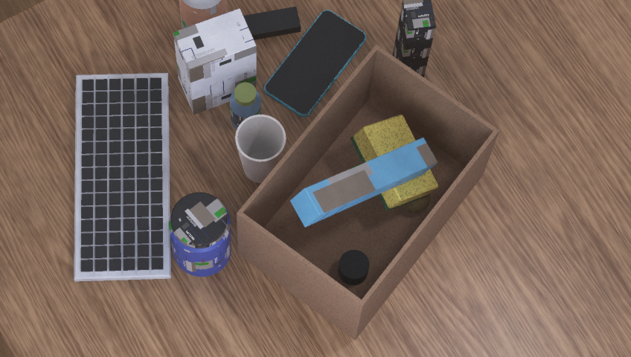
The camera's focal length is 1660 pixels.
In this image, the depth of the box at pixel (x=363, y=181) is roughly 7.0 feet.
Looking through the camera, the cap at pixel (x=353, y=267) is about 7.3 feet away.
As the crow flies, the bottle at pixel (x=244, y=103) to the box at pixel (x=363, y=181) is 0.8 feet.
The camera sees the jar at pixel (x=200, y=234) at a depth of 7.0 feet.
